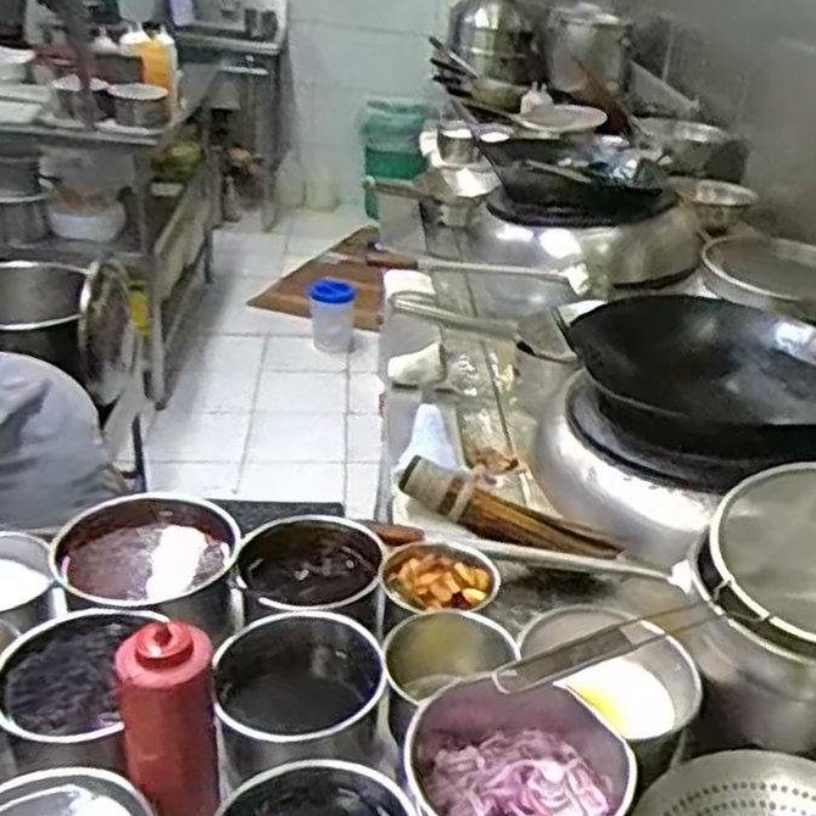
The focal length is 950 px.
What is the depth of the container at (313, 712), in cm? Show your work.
Endpoints: (213, 689), (386, 689)
True span ≈ 16.2 cm
Span in the image = 386 - 213 = 173 px
Depth = focal length · true span / span in the image = 950 · 16.2 / 173 = 89.0 cm
